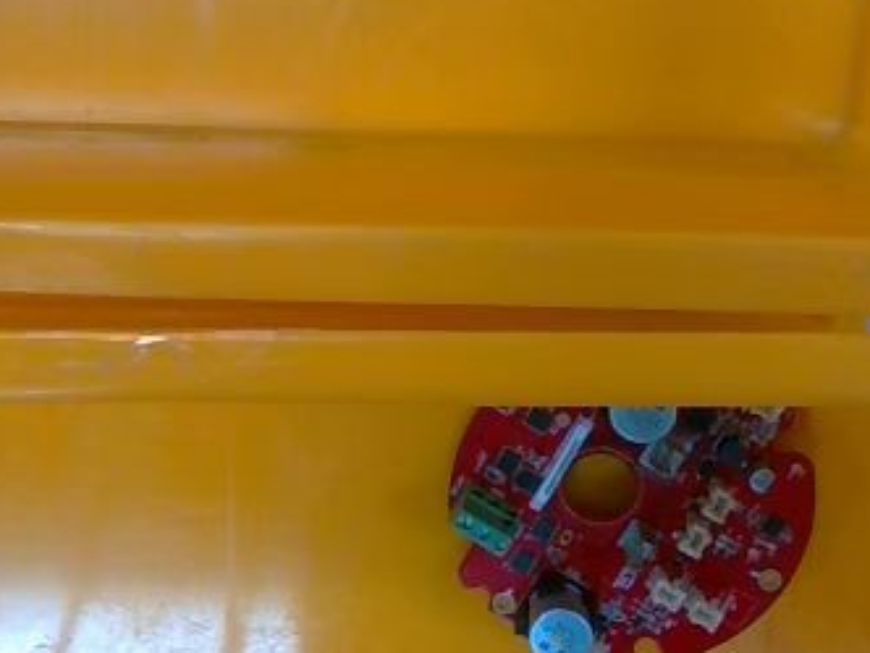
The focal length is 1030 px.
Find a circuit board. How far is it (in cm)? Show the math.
Position in the image: (703, 528)
Endpoints: (467, 537), (808, 537)
Span in the image = 808 − 467 = 341 px
Physical span ≈ 8.6 cm
Distance = focal length × physical span ÷ span in the image = 1030 × 8.6 ÷ 341 = 26.0 cm
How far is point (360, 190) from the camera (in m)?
0.212
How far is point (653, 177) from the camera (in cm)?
22.5
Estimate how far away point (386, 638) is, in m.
0.285
